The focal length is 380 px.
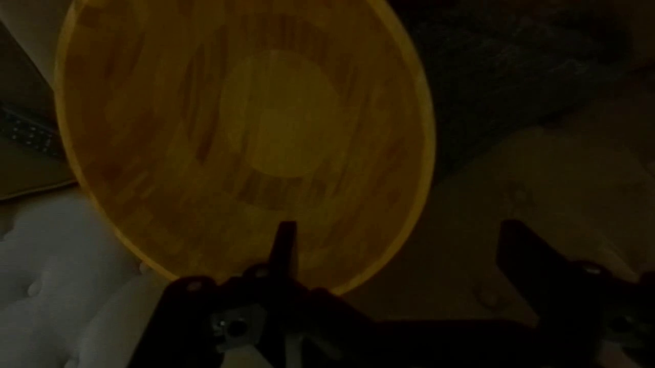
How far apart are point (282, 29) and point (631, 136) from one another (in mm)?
433

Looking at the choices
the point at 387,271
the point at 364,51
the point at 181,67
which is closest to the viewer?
the point at 364,51

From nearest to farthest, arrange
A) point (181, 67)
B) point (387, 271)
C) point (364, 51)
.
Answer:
point (364, 51) → point (181, 67) → point (387, 271)

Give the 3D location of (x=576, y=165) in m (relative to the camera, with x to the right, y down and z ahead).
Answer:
(0.296, -0.024, 0.450)

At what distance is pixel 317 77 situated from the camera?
0.373 meters

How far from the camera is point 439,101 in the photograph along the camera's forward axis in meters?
0.389

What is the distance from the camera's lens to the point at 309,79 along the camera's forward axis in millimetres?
376

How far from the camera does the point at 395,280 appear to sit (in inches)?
16.28

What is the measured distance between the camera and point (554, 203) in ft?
1.413

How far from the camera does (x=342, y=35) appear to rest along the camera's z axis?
31.9 cm

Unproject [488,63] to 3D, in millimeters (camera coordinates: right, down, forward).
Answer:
(151, -116, 357)

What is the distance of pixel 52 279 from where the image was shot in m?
0.505

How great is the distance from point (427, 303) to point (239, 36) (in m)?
0.330

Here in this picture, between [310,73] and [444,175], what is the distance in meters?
0.208

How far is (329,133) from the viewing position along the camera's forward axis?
39.0 centimetres

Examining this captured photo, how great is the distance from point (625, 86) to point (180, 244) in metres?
0.566

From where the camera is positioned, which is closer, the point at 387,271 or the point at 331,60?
the point at 331,60

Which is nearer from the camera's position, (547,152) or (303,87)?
(303,87)

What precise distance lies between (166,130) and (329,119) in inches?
6.50

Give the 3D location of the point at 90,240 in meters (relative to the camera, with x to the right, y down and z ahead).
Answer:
(-0.333, 0.077, 0.524)

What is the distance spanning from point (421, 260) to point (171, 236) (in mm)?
264

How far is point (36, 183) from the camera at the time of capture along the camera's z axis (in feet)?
1.849

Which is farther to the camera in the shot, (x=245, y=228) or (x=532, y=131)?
(x=532, y=131)
